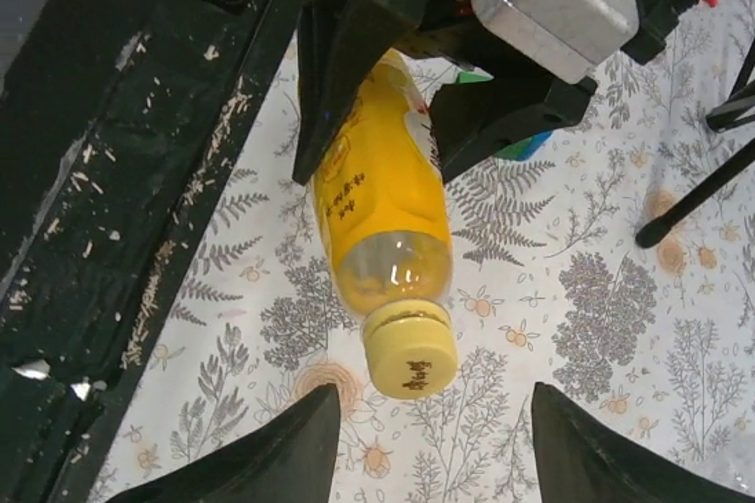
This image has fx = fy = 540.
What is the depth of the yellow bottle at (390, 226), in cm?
21.4
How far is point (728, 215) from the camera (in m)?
0.49
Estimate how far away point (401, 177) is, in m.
0.21
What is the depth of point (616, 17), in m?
0.14
